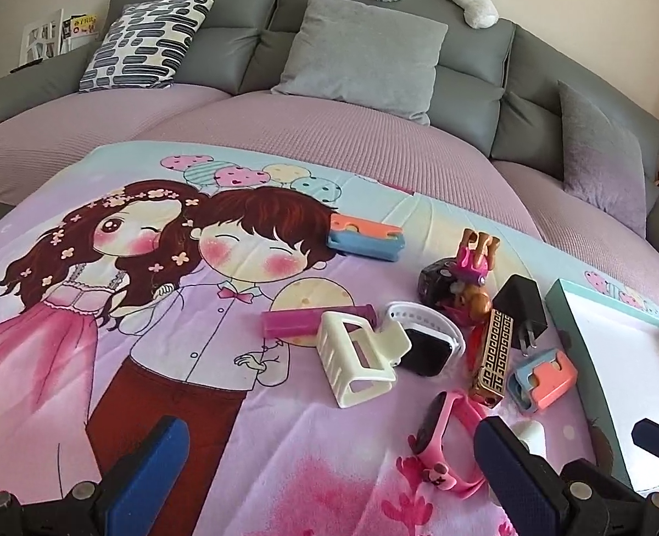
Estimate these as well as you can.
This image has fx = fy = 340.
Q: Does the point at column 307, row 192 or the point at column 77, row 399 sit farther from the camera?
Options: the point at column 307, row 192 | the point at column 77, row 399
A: the point at column 307, row 192
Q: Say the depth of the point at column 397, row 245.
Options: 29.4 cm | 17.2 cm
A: 29.4 cm
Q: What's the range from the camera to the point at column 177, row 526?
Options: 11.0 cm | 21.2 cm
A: 11.0 cm
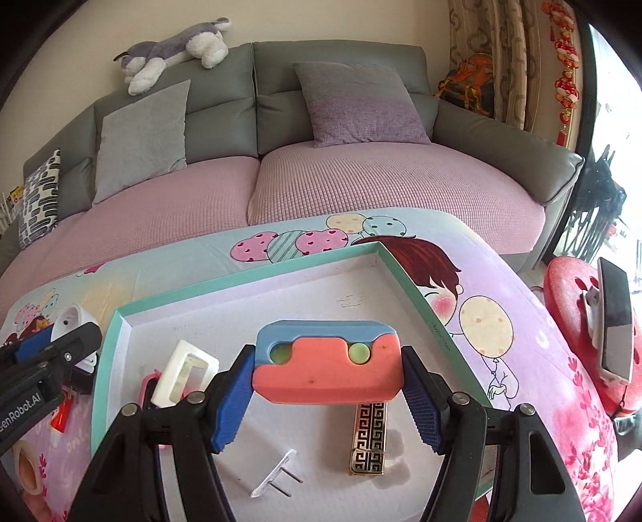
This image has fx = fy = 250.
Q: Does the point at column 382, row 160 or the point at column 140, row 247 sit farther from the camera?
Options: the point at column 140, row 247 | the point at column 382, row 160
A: the point at column 382, row 160
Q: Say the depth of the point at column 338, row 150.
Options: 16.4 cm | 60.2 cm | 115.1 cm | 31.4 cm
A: 60.2 cm
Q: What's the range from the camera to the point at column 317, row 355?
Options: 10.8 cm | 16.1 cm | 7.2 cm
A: 10.8 cm
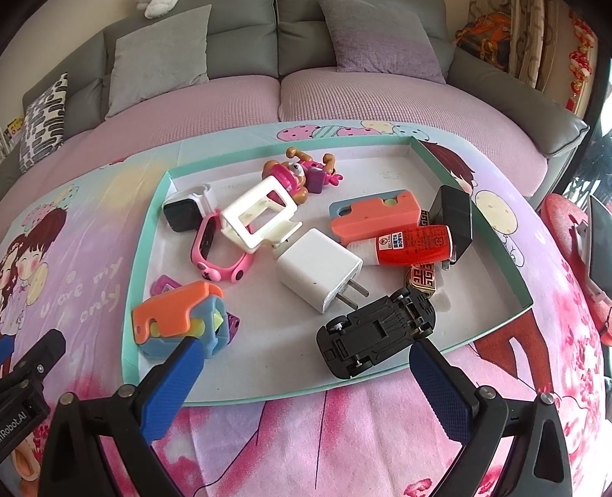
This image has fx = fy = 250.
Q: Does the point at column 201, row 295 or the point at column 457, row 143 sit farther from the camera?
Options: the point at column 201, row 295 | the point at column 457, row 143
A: the point at column 457, row 143
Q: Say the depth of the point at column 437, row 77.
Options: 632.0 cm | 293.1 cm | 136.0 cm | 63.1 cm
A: 63.1 cm
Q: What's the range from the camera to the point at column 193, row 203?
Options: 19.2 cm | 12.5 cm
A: 19.2 cm
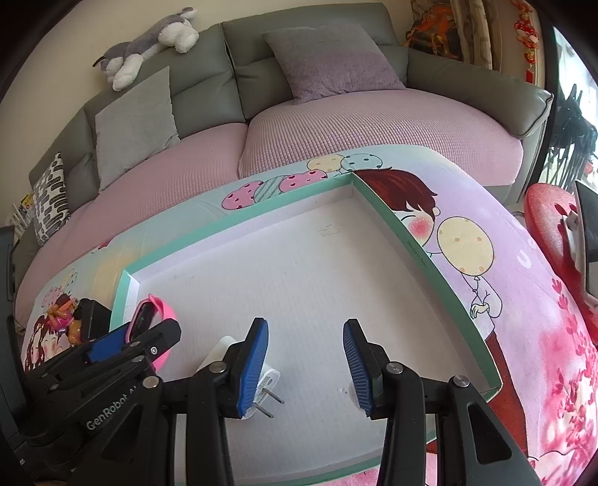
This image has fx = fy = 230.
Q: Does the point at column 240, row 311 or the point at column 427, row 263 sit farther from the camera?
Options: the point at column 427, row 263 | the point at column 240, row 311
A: the point at column 240, row 311
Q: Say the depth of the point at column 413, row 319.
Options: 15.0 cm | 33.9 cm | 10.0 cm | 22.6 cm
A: 15.0 cm
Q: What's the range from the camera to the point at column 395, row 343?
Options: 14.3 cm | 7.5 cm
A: 14.3 cm
